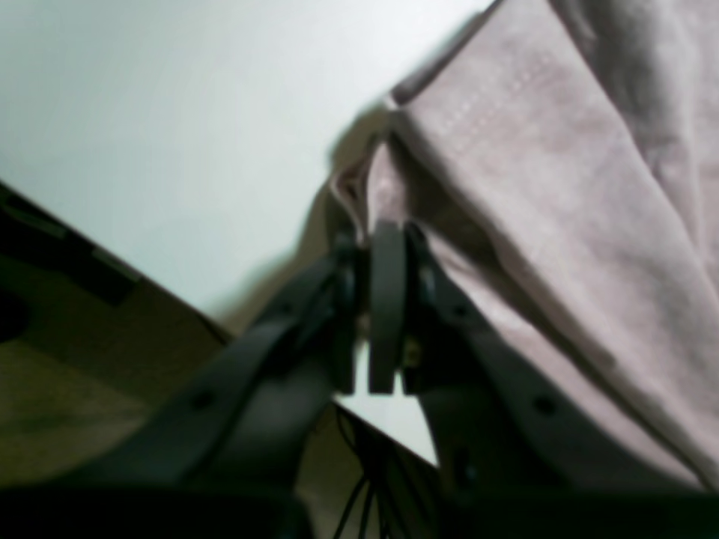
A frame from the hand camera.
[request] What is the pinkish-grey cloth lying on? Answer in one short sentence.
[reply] The cloth is lying on a white surface.
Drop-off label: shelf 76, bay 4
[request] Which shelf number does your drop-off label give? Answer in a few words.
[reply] Shelf 76
[request] What distance is there between the surface at (363,301) and the table located at (110,112)?
[reply] 3.3 in
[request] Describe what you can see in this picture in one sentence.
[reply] A black gripper is at the edge of a pinkish-grey cloth on a white surface, with a dim brownish area and some dark cables visible below.
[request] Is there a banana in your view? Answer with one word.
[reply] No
[request] From the surface at (186,213), how far is the surface at (150,299)?
[reply] 30.5 in
[request] For this image, determine the depth of the table located at (110,112).
[reply] 4.2 in
[request] What is the depth value of the surface at (363,301)?
[reply] 4.4 in
